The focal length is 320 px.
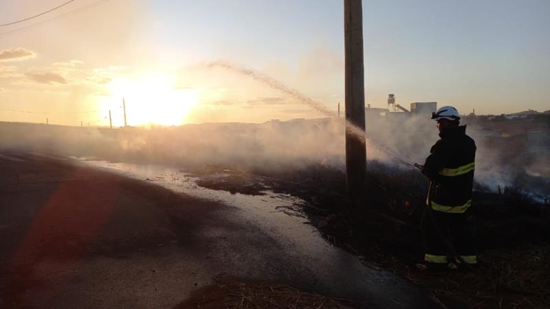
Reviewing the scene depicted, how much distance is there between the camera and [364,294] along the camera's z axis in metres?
3.40

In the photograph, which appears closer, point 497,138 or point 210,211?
point 210,211

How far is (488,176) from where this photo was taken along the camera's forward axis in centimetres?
1429

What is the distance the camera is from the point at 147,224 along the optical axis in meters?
5.94

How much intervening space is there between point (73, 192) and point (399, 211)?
805 centimetres

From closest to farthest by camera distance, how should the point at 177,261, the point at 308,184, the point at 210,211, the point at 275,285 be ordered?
the point at 275,285 < the point at 177,261 < the point at 210,211 < the point at 308,184

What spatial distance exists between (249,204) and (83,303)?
4418mm

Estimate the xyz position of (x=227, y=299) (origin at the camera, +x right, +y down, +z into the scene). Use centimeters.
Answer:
(-47, 143, 321)

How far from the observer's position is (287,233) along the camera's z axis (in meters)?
5.43

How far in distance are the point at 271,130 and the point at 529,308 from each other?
22517 mm

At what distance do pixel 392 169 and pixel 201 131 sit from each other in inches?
908

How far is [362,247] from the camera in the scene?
4.70 m

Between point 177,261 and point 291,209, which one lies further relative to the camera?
point 291,209

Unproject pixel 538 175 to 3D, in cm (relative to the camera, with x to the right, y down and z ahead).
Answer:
(1189, 95, 1460)

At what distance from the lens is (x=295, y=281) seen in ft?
12.1

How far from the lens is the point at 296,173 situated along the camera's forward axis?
37.5ft

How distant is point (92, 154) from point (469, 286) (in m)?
21.6

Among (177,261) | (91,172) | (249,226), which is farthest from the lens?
(91,172)

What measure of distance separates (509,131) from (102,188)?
1026 inches

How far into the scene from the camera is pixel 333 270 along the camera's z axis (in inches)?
158

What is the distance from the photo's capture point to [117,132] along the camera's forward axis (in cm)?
3641

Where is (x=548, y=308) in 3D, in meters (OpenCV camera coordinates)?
(2.57, 1.45, 3.04)
